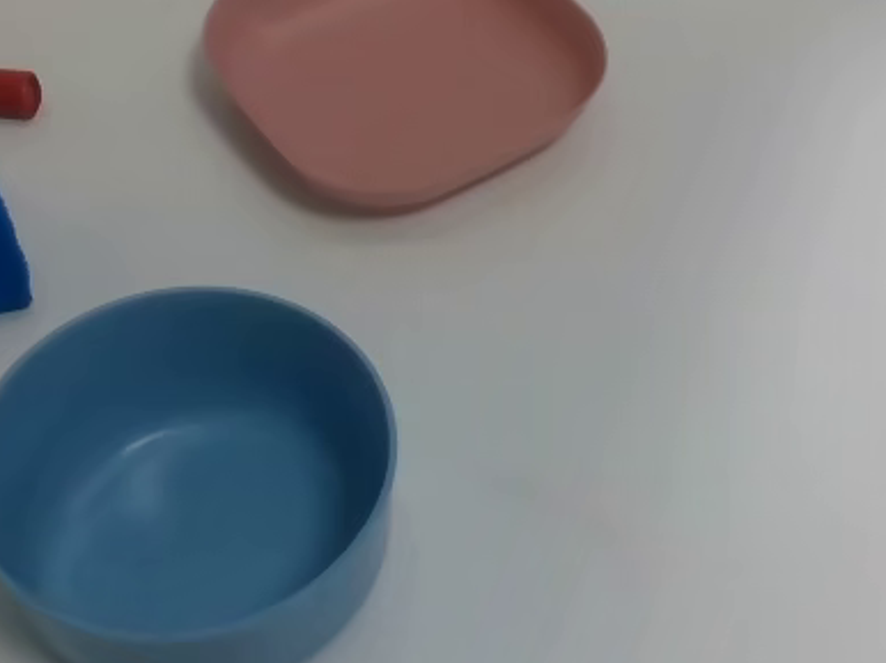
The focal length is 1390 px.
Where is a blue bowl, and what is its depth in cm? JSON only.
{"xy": [184, 487], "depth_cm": 41.5}
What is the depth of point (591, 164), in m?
0.515
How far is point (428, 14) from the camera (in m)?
0.563
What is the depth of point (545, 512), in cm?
41.9
